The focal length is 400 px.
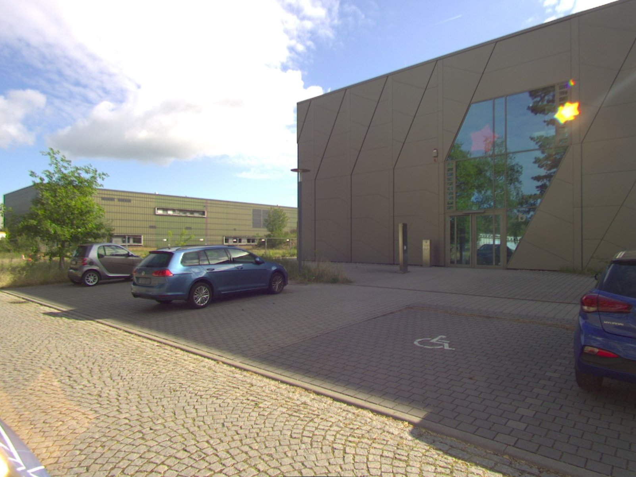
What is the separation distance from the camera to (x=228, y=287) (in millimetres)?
10106

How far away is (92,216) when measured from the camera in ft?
57.6

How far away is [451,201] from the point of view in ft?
61.2

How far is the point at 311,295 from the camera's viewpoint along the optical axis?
11.2m

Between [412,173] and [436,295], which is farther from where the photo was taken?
[412,173]

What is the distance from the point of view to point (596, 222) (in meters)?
15.0

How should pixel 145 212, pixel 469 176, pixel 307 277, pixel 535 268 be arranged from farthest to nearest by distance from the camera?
1. pixel 145 212
2. pixel 469 176
3. pixel 535 268
4. pixel 307 277

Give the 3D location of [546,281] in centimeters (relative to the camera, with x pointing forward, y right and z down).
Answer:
(1283, 739, 135)

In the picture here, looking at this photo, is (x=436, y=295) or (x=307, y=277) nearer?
(x=436, y=295)

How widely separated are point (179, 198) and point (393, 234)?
2572 inches

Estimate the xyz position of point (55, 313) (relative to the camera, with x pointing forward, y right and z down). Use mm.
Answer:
(9274, -6140, 1697)

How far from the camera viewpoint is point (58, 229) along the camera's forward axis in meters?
16.8

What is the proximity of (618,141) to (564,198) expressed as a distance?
8.48 feet

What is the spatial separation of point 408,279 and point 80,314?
10.4 meters

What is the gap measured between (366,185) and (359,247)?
335 cm

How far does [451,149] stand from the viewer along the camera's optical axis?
18.7 metres

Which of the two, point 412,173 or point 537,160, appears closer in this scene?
point 412,173

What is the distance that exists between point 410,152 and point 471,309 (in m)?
12.8

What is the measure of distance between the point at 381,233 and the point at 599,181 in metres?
9.70

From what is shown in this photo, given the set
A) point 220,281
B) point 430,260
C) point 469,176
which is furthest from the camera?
point 469,176

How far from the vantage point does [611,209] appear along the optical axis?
14.7 metres

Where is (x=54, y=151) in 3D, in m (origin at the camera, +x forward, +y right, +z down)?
(17.62, -11.71, -3.76)

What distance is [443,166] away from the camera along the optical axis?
62.1 feet
